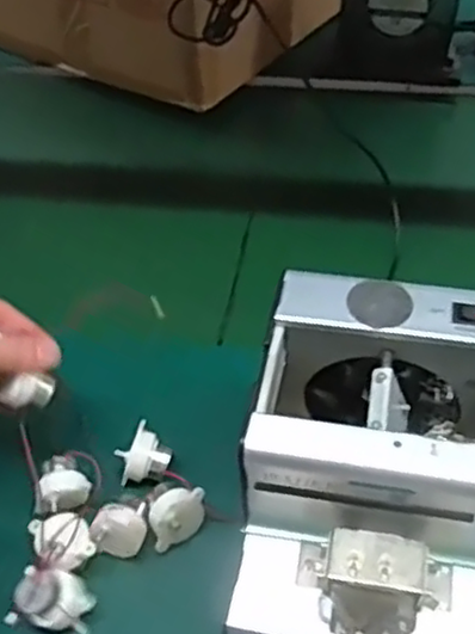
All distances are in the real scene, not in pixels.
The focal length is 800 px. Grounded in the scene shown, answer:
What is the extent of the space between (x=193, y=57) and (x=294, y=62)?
161 mm

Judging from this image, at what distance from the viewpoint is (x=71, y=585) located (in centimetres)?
46.0

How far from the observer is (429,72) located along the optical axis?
865mm

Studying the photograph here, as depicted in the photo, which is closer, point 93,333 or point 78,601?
point 78,601

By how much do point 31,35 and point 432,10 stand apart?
0.444m

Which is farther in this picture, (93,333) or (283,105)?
(283,105)

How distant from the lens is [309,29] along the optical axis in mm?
920

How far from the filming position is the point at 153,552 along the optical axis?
0.492 meters

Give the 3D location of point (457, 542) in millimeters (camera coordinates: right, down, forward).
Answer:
(108, 111, 395)

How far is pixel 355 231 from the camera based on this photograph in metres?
0.692

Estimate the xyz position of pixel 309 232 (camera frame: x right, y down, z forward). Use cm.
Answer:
(6.3, -7.4, 70.1)

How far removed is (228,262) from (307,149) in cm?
26.8

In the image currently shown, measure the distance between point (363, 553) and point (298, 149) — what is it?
23.77 inches

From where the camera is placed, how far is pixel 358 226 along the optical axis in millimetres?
693

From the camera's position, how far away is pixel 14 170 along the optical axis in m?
0.801

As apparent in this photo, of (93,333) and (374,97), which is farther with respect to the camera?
(374,97)

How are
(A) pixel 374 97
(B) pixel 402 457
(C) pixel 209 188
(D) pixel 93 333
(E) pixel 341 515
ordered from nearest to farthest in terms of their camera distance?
(B) pixel 402 457, (E) pixel 341 515, (D) pixel 93 333, (C) pixel 209 188, (A) pixel 374 97

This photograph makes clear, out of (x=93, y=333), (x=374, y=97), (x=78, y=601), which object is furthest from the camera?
(x=374, y=97)

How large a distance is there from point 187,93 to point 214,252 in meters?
0.208

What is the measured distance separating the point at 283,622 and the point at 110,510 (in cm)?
14.2

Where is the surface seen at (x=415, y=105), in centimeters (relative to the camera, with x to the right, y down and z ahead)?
(19.6, -23.2, 87.8)

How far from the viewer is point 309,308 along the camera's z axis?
429mm

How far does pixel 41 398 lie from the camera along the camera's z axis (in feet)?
1.603
